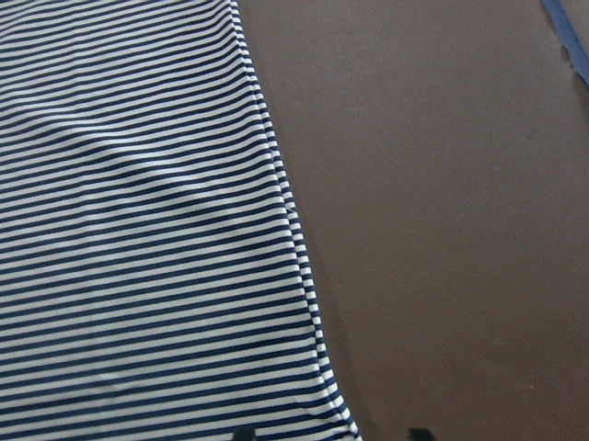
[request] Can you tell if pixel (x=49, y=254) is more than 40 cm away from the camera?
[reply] No
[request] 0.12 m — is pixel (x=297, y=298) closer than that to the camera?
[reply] No
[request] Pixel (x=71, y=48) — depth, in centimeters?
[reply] About 27.8 cm.
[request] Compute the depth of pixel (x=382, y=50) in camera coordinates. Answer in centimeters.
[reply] Somewhere near 25.6 cm.
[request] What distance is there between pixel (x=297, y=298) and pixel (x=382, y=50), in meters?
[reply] ~0.156 m
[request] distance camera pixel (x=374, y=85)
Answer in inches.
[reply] I'd estimate 9.9 in.
